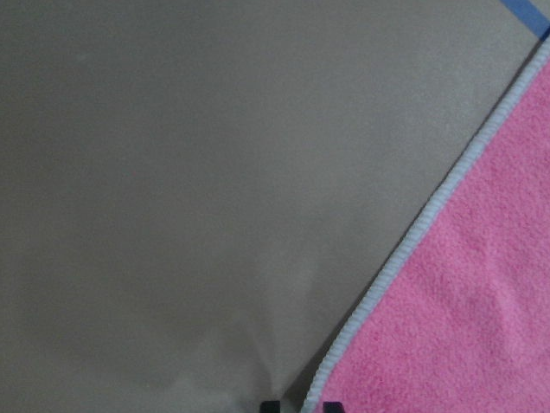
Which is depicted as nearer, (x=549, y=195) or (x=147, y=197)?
(x=147, y=197)

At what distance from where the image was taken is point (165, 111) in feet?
0.516

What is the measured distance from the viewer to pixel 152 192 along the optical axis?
15.7 cm

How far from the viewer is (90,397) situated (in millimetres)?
154

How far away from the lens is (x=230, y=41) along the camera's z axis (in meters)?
0.161

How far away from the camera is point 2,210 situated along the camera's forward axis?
0.148 meters

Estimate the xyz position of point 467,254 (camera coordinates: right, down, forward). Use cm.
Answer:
(8.6, 2.2, 18.0)

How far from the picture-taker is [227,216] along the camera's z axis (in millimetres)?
162

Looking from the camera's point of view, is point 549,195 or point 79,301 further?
point 549,195

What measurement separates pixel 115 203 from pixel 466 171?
0.150 m

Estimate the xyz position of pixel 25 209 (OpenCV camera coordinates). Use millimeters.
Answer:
(-93, 1, 149)

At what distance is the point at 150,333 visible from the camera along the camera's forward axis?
0.158 m

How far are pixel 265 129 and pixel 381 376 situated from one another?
0.383 ft

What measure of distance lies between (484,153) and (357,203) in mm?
64

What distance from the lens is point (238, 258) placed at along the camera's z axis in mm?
163

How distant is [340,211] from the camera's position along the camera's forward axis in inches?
6.72

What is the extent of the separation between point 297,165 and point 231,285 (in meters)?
0.056

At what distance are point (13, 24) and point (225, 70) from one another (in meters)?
0.079

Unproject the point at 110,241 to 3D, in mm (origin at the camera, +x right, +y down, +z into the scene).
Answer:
(-63, 14, 155)

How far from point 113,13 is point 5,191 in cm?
7.8
